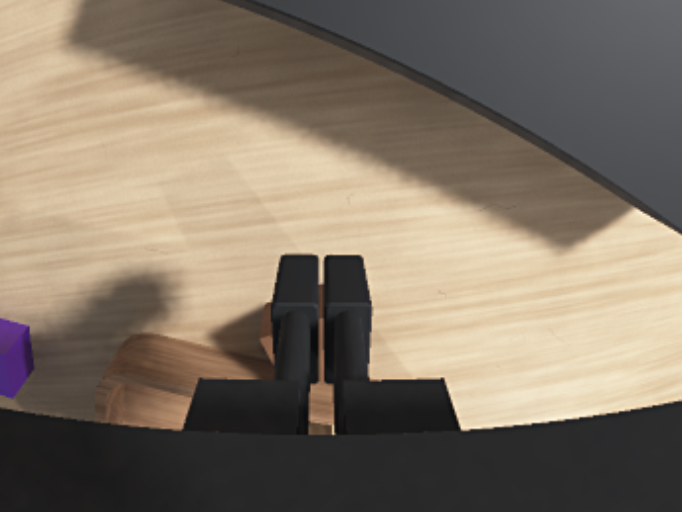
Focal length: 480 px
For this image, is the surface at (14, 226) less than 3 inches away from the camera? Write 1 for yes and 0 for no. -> 0
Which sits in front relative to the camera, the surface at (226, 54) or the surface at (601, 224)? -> The surface at (226, 54).
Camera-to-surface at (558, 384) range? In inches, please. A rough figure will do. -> Roughly 9 inches.
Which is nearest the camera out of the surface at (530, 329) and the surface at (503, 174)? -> The surface at (503, 174).
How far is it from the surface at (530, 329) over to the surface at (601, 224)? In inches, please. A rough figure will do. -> Roughly 2 inches.
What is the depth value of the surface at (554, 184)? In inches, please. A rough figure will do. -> Roughly 7 inches.
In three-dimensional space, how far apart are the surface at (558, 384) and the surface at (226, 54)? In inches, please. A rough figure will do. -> Roughly 8 inches.
